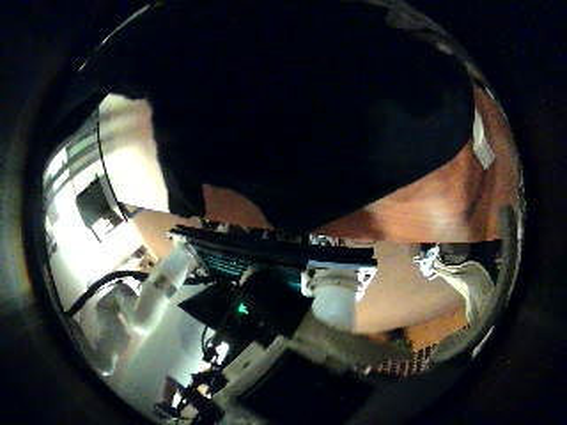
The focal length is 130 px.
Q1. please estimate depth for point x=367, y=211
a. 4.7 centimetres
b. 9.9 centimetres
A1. b

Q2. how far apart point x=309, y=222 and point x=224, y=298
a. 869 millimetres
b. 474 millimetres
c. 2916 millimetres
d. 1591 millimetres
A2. b

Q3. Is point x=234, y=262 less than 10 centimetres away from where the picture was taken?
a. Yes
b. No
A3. b

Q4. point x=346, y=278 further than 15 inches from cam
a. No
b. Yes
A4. a

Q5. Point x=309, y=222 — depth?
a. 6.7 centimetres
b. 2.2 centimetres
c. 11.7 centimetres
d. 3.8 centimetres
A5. c

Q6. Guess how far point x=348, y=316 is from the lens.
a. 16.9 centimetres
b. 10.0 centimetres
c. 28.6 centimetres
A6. a

